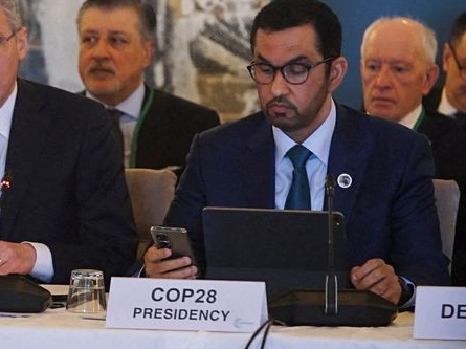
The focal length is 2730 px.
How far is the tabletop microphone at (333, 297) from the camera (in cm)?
517.7
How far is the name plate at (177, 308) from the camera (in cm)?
510.0
